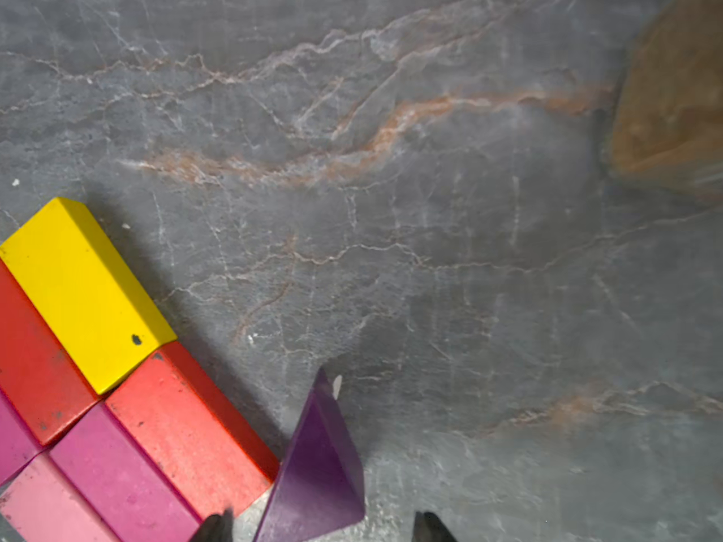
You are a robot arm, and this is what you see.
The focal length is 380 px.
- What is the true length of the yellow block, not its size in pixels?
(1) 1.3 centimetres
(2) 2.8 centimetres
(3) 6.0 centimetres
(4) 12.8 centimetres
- 3
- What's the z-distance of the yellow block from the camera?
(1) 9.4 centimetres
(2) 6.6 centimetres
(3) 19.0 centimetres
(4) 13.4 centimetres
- 4
